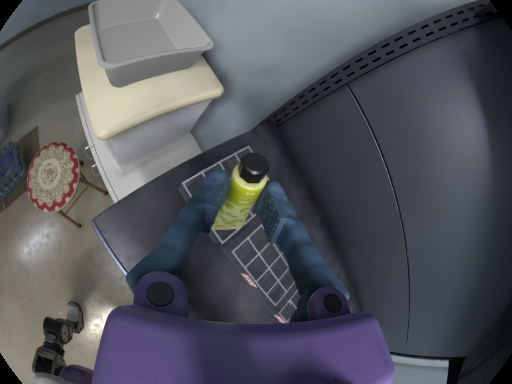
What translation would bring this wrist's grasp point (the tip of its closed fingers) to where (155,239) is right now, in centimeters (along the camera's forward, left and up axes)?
(6.4, 11.6, -6.0)

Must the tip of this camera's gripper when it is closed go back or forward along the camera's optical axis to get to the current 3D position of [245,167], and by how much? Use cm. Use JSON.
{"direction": "back", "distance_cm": 3.1}

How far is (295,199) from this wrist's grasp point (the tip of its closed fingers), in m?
0.233

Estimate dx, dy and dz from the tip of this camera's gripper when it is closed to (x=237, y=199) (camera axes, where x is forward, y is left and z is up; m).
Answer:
(-0.011, 0.003, -0.005)

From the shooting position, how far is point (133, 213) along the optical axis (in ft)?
0.621

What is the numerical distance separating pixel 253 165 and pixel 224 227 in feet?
0.345

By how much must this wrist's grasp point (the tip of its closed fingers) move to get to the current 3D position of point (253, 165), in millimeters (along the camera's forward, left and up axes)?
(-29, -8, 16)

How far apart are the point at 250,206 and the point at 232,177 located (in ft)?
0.108

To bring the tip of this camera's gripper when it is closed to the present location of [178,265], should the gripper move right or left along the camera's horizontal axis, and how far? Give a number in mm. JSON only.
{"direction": "left", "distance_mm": 20}

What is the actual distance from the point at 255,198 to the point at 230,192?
0.018 metres

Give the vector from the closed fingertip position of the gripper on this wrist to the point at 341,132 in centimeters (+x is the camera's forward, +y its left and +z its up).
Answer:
(15.1, -16.1, 10.5)

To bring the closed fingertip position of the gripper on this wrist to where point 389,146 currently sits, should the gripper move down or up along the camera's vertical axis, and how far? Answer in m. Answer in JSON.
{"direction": "up", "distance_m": 0.075}

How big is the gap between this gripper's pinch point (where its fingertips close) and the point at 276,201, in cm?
3.1

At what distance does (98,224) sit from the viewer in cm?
16.0

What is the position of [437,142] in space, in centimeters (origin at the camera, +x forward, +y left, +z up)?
(17.0, -27.6, 7.5)

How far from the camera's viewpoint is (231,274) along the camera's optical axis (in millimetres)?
247

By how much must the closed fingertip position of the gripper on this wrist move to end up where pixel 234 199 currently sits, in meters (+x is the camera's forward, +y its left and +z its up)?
(-0.009, 0.005, -0.005)

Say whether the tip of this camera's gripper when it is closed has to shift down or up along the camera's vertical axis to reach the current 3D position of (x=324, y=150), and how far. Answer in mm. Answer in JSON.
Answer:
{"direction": "up", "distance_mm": 80}

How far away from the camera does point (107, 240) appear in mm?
163

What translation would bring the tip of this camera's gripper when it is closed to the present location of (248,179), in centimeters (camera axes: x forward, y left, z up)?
(-2.7, -0.5, 0.8)
